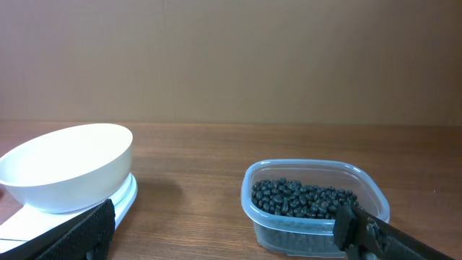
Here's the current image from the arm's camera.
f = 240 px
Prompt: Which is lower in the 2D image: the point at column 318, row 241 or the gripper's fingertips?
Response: The point at column 318, row 241.

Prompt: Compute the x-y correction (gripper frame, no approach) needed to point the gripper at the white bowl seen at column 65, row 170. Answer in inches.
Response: 10.4 in left and 5.6 in down.

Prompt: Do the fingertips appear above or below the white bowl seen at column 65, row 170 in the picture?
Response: Below.

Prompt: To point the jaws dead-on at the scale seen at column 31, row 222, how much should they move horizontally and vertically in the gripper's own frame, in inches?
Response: 10.5 in left and 6.8 in down.

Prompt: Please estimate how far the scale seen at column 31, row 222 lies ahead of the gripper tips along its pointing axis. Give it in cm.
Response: 15.8 cm.

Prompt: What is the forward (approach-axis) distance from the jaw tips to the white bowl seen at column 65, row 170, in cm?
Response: 23.8 cm.

